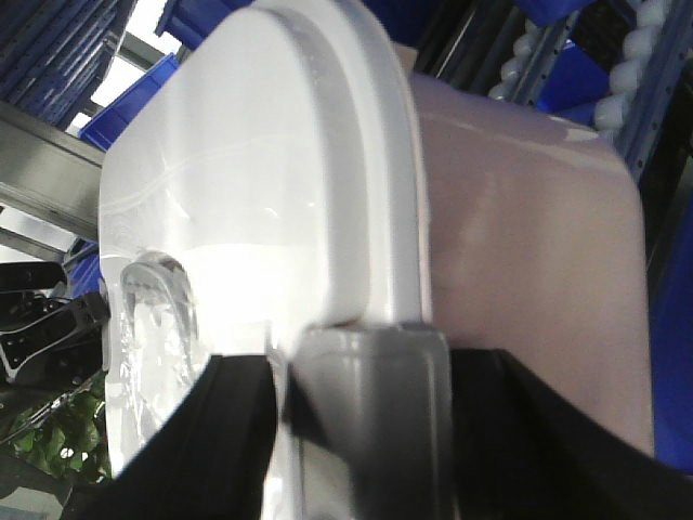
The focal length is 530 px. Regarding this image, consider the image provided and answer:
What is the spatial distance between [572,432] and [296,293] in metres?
0.055

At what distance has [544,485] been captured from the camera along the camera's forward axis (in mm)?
79

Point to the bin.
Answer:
[576,80]

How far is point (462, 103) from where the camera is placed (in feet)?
0.439

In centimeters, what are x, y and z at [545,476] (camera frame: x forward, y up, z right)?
(8.0, -3.4, 2.9)

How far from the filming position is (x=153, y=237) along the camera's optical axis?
181mm

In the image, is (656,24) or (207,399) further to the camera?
(656,24)

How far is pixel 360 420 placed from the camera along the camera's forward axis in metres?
0.093

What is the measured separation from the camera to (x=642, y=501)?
63mm

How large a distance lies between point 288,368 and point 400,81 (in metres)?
0.061

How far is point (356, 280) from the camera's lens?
10.0cm

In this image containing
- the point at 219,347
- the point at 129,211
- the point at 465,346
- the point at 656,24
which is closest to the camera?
the point at 465,346

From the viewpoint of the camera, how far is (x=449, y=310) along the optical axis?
11.9 centimetres

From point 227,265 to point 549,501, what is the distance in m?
0.089

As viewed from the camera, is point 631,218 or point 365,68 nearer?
point 365,68

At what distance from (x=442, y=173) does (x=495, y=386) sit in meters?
0.049

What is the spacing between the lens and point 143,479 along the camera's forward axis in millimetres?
72

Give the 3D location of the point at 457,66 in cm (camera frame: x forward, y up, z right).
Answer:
(66.3, 21.3, 13.5)
